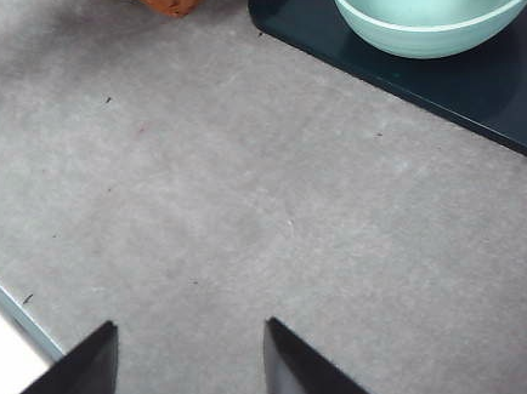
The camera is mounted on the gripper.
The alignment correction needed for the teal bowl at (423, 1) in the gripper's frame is 15 centimetres to the right and 7 centimetres up.
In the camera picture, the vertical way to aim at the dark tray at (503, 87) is up.
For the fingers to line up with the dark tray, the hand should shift 18 centimetres to the right.
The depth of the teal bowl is 36 centimetres.
